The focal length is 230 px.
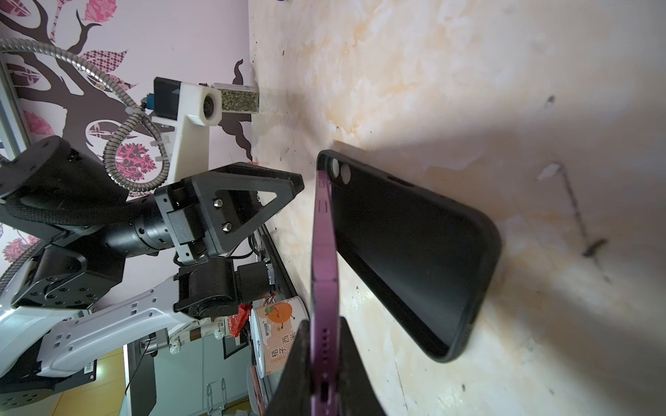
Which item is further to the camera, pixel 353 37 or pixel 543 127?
pixel 353 37

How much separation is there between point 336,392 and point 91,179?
241 millimetres

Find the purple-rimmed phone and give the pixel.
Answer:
(324, 252)

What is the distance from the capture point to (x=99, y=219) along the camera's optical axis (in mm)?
198

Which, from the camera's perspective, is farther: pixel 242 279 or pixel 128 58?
pixel 128 58

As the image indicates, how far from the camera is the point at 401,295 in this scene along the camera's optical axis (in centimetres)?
14.0

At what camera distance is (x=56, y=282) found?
21.6 cm

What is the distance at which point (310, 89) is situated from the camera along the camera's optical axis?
23.8 centimetres

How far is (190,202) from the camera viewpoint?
0.199 metres

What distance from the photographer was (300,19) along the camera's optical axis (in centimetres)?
24.5

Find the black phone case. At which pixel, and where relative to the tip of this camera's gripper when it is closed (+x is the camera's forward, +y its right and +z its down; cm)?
(403, 252), offset (3.9, 4.7, -2.1)

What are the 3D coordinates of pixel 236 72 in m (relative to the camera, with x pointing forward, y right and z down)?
(0.582, -0.214, -0.292)

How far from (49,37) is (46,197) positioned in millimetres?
492

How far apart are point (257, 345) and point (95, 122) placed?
563 mm

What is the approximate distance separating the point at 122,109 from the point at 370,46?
60.4cm

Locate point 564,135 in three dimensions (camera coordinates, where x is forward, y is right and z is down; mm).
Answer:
(71, 74, -18)

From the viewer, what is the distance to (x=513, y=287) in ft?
0.285

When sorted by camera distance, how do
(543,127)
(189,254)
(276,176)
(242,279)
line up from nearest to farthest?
1. (543,127)
2. (189,254)
3. (276,176)
4. (242,279)

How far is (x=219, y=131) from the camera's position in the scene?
0.612m
